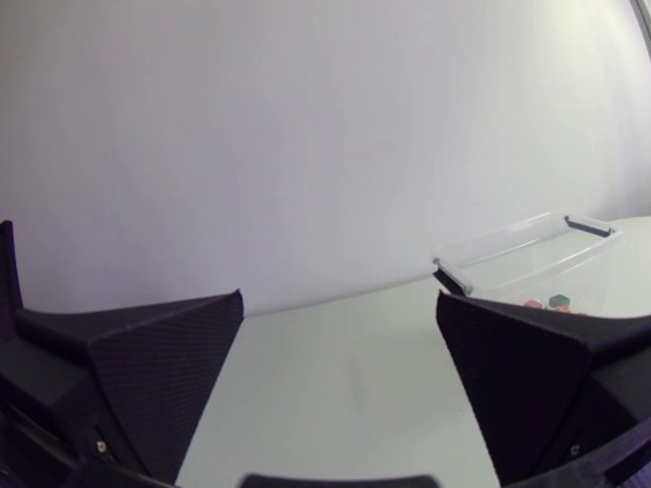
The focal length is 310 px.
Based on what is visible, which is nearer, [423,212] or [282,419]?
[282,419]

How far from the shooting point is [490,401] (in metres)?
0.065

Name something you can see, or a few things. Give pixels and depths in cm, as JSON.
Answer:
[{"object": "container", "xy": [528, 251], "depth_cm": 73.4}]

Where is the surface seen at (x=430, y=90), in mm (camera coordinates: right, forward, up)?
(263, 669, 384)

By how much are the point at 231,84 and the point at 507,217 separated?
82.3cm

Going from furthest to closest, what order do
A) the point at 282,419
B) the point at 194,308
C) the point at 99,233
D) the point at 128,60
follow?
the point at 99,233 → the point at 128,60 → the point at 282,419 → the point at 194,308

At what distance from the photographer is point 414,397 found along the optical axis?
1.309 feet

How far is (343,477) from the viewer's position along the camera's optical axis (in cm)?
29.4

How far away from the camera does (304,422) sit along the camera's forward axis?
40.7cm

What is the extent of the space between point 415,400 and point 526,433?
0.401m

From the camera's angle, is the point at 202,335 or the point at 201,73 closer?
the point at 202,335

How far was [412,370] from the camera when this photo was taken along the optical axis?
0.461m

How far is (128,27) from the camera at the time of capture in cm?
60.9

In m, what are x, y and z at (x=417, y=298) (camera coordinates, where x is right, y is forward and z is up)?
(0.213, 0.692, -0.131)

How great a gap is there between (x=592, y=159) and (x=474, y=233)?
52.7 cm

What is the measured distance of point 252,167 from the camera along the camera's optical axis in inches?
28.67

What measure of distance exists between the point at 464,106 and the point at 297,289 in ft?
2.143

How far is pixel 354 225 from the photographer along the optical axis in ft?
2.502
